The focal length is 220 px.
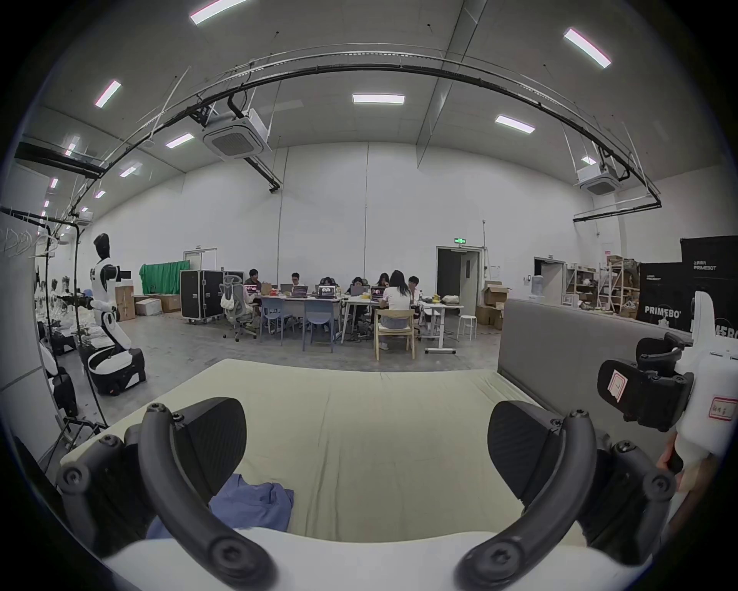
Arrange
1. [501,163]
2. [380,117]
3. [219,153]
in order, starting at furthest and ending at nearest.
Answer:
[501,163] > [380,117] > [219,153]

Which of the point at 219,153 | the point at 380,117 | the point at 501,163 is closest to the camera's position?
the point at 219,153

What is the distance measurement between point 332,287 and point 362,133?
4.86 meters

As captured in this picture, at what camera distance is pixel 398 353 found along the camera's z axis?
328.1cm

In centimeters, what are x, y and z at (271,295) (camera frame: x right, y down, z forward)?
(-191.8, -1.4, 400.4)

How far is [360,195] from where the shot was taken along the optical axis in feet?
19.33

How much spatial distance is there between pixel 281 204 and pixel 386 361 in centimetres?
555.3

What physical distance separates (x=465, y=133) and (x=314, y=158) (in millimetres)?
4650

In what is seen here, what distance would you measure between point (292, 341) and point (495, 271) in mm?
6006

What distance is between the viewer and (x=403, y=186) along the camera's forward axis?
231.42 inches

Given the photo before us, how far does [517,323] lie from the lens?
113.1 centimetres

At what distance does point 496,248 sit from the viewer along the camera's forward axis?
6003 millimetres

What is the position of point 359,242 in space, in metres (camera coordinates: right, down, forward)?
(-0.258, -1.504, 5.980)

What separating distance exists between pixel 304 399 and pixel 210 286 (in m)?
4.95

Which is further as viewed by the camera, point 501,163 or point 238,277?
point 501,163

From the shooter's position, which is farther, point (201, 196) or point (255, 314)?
point (201, 196)

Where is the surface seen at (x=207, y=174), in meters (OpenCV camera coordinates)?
(-5.935, -4.469, 5.762)

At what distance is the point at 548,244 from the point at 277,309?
28.314 ft

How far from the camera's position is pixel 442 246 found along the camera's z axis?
19.692 feet

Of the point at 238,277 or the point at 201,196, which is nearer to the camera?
the point at 238,277

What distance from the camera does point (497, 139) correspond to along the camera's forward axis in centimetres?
466.3

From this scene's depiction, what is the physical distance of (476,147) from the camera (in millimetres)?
5355

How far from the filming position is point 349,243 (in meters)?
5.98
